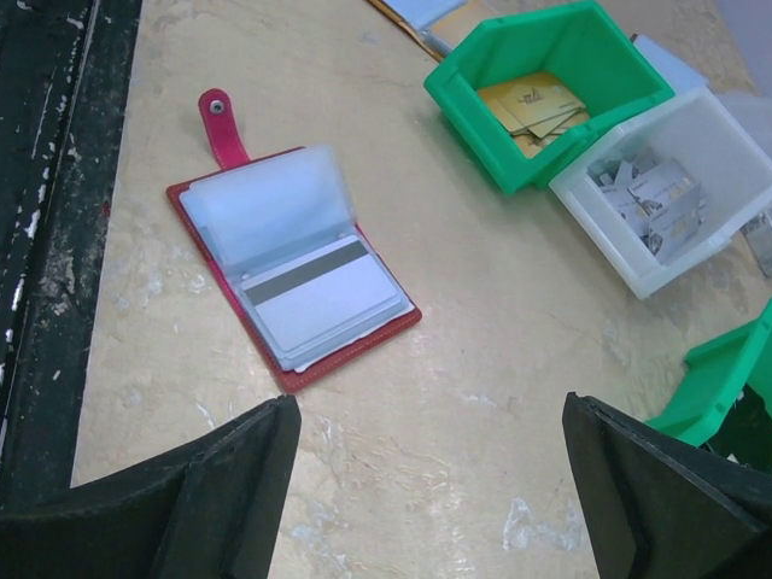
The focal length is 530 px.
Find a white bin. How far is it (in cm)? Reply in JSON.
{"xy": [690, 132], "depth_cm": 48.8}
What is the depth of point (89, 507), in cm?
6.8
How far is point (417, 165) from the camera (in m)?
0.425
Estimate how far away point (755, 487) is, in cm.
7.7
